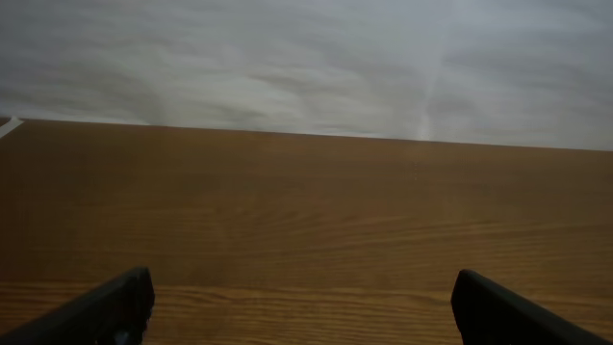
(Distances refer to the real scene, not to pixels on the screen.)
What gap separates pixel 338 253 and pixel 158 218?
0.22 metres

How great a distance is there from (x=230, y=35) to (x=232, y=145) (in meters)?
0.19

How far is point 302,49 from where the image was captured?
534mm

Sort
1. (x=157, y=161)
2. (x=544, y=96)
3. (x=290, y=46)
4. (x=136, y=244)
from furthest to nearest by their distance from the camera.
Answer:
(x=544, y=96) → (x=290, y=46) → (x=157, y=161) → (x=136, y=244)

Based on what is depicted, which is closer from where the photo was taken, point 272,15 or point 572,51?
point 272,15

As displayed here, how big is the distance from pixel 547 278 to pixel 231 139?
0.51m

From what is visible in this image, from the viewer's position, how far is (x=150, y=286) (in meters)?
0.10

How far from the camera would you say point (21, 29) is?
495 millimetres

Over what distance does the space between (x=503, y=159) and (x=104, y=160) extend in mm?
709

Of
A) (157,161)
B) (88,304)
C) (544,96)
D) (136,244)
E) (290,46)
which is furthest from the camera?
(544,96)

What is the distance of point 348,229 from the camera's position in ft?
1.27

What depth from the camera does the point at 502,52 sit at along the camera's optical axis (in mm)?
546

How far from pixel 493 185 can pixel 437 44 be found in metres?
0.25

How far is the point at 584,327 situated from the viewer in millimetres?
292

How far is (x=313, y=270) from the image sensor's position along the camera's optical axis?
1.072 feet

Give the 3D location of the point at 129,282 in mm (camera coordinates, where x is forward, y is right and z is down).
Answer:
(87, -50, 31)

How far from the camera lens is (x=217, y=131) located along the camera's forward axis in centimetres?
61.1

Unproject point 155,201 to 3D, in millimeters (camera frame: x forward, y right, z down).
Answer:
(406, -199, 39)

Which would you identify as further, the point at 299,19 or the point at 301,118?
the point at 301,118

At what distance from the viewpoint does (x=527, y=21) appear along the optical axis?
51.8 cm

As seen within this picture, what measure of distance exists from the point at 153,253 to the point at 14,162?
32.6 cm

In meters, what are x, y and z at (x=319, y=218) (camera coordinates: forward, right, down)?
(0.404, 0.017, 0.059)
